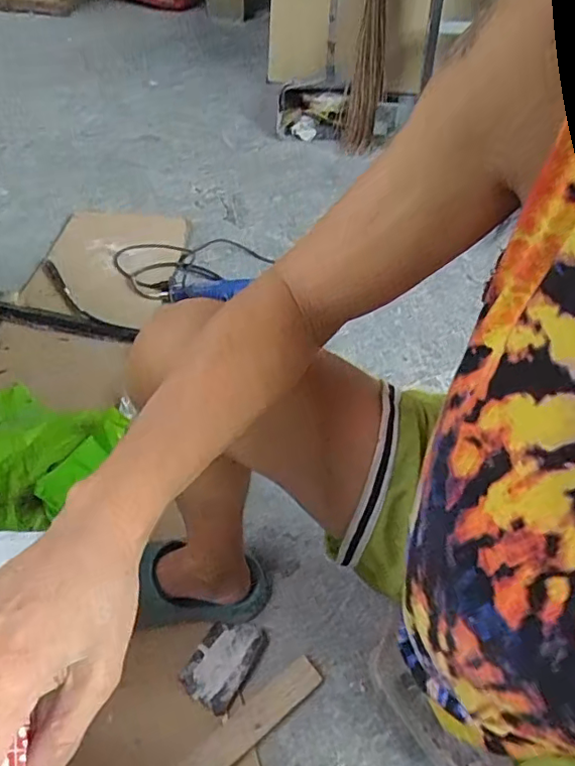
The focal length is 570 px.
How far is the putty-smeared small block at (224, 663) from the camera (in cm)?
73.4
